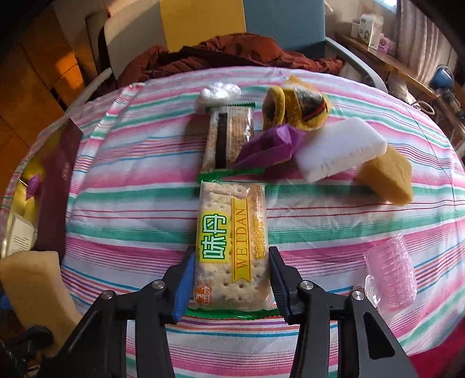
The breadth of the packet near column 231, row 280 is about 5 centimetres.
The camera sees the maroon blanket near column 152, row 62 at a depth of 39 centimetres.
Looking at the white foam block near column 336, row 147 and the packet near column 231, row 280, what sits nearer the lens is the packet.
